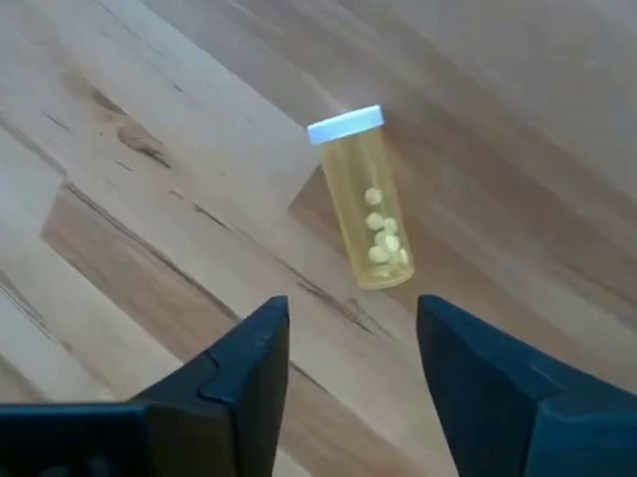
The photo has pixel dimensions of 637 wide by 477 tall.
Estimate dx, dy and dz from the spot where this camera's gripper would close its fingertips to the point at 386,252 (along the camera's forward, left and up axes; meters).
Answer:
(0.061, -0.016, 0.013)

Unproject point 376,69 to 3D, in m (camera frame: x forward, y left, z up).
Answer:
(0.162, -0.022, 0.064)

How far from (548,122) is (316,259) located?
10.3cm

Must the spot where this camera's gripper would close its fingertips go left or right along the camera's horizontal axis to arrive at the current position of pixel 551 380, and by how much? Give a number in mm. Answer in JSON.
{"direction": "right", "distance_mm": 24}

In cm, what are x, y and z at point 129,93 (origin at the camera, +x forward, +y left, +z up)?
(19.3, 8.5, 6.5)

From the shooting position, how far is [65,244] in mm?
223

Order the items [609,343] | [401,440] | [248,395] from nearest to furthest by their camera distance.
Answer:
[248,395] < [609,343] < [401,440]

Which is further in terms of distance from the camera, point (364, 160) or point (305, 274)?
point (305, 274)

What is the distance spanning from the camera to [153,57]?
0.609 ft

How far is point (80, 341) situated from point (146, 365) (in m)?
0.04

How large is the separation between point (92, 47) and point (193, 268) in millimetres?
110

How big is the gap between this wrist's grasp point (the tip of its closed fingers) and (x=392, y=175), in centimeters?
7.7

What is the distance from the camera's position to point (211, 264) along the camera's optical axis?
0.20 meters

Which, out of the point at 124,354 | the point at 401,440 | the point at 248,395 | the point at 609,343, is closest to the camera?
the point at 248,395

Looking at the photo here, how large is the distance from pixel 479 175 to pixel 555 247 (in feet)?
0.13

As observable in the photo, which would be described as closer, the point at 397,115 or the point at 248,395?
the point at 248,395

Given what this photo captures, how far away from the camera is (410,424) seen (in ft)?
0.64

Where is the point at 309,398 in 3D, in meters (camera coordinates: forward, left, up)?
(0.205, 0.004, -0.076)

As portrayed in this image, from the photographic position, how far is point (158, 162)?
0.20 m

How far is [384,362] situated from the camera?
0.19 metres

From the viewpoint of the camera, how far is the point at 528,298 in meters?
0.17

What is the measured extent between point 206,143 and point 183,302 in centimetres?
7.9

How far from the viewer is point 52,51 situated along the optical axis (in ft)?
0.65

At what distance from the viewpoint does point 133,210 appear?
0.21 m

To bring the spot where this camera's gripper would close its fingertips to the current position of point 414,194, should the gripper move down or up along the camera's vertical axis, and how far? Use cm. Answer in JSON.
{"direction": "up", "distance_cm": 3.6}

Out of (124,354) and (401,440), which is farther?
(124,354)

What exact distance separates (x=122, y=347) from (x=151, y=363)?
19 mm
